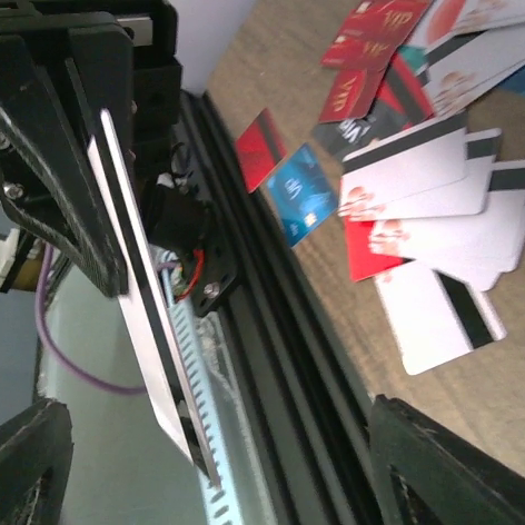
- To tow the white VIP card at [442, 319] toward the nearer side edge of the picture, do you pull it right?
= yes
- Which appears later when sweeping across the photo from left to right, the red VIP card at [258, 147] or the red chip card at [350, 52]?
= the red chip card
- To bring the red VIP card at [258, 147] horizontally closer to the white VIP card at [442, 319], is moving it leftward in the image the wrong way?
= yes
- If the image were mistakenly rotated a full 360 degrees, which side of centre would the red chip card at [350, 52] land on, right or left?
= right
- If y grows downward from the top of the photo, does the red VIP card at [258, 147] have a smaller y than the red chip card at [350, 52]?
= no
